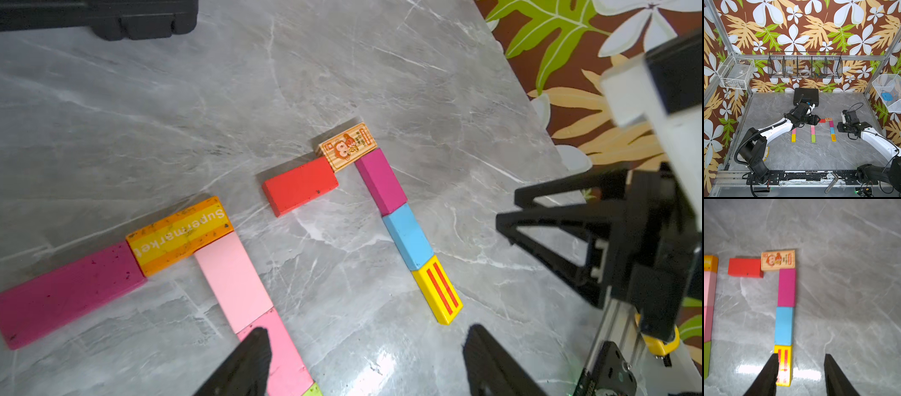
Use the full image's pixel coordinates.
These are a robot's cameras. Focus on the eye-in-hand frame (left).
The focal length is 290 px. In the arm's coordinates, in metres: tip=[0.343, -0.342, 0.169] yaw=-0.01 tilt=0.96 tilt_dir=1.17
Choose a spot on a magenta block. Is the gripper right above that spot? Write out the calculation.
Magenta block: at (66, 294)
Where the gripper would land: (276, 324)
Error right in the picture ≈ -0.118 m
Error up in the picture ≈ 0.017 m
Picture right, in the arm's axes = (cos(yaw), sin(yaw)) = (cos(-0.01), sin(-0.01)) = (1.000, -0.010)
Picture up, in the arm's axes = (-sin(yaw), cos(yaw)) = (0.010, 1.000)
Move = error right · picture right + error up · picture up = -0.118 · (1.000, -0.010) + 0.017 · (0.010, 1.000) = (-0.118, 0.018) m
New position = tip + move = (0.343, -0.342) + (-0.118, 0.018) = (0.225, -0.324) m
Length of the move = √((-0.118)² + 0.018²) = 0.119 m
Lined up (within 0.02 m)? 0.119 ≥ 0.02, so no
